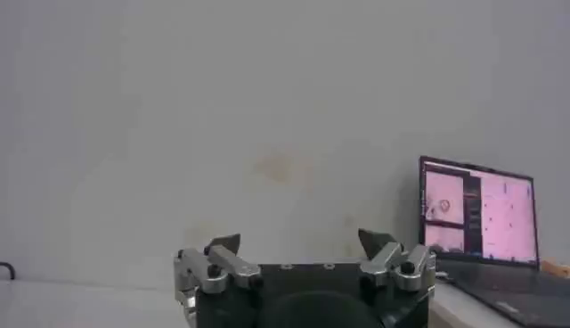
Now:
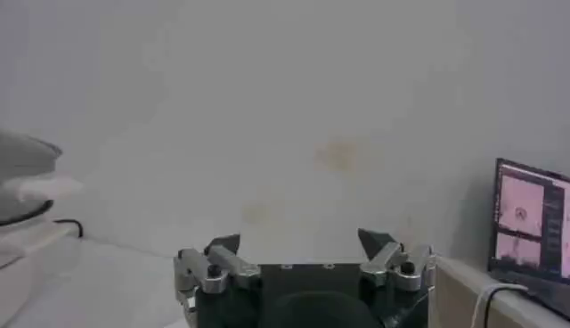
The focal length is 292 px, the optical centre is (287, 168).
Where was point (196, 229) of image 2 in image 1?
[139, 255]
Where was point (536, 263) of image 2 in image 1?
[461, 248]
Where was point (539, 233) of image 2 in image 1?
[462, 221]
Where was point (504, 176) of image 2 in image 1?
[427, 172]
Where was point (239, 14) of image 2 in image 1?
[162, 40]
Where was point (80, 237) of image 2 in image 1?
[12, 279]
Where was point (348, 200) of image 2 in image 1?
[288, 209]
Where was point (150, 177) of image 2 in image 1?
[86, 208]
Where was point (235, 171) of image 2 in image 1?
[173, 193]
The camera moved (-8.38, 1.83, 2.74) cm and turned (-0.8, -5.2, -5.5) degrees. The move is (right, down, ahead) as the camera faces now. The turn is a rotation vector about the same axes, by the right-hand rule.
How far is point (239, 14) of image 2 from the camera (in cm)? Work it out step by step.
In image 1: (162, 40)
Lens distortion: small
Corrected for the turn = (162, 40) rotated by (0.8, 5.2, 5.5) degrees = (204, 29)
Shift in x = 204 - 239 = -35 px
Pixels from centre = 204 - 287 = -83 px
Depth = (focal length * move right - pixels from centre * move ahead) / shift = (292 * (-8.38) - (-83) * 2.74) / (-35) = (-2446.96 - (-227.42)) / (-35) = -2219.54 / (-35) = 63.4 cm
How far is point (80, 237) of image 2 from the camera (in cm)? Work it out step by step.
In image 1: (12, 279)
Lens distortion: small
Corrected for the turn = (12, 279) rotated by (0.8, 5.2, 5.5) degrees = (51, 243)
Shift in x = 51 - 80 = -29 px
Pixels from centre = 51 - 287 = -236 px
Depth = (focal length * move right - pixels from centre * move ahead) / shift = (292 * (-8.38) - (-236) * 2.74) / (-29) = (-2446.96 - (-646.64)) / (-29) = -1800.32 / (-29) = 62.1 cm
